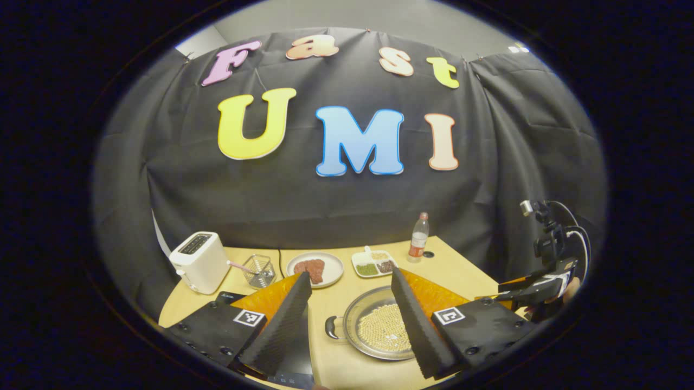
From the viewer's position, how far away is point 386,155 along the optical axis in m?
0.72

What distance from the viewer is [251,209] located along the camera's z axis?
26.33 inches

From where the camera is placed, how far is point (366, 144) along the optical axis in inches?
27.57

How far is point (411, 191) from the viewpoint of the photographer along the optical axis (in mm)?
766

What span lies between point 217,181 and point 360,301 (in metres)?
0.76

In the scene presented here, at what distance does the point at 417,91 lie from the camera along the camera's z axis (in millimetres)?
691

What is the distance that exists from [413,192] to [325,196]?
0.41m

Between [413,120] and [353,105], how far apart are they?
30.1 centimetres

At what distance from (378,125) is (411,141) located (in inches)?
6.91

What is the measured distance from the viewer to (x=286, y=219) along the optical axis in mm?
705

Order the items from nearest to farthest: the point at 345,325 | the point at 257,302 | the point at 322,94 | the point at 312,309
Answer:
the point at 257,302
the point at 345,325
the point at 312,309
the point at 322,94

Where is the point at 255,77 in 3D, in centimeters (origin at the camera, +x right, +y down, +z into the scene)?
(-44.7, -66.1, 55.6)

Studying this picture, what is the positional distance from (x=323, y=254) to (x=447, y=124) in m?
0.95

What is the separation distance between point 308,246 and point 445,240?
30.36 inches

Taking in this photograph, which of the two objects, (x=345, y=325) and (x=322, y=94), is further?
(x=322, y=94)

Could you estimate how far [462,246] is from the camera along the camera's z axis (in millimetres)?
919

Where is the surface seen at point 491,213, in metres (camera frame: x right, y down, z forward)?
(1.009, 0.131, 0.894)

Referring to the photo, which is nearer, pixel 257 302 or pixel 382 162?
pixel 257 302

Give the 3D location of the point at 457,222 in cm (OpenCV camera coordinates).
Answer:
(64.9, 16.8, 85.6)

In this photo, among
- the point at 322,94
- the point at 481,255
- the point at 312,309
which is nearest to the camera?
the point at 312,309

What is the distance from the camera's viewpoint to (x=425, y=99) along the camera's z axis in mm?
705

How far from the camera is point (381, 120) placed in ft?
2.27
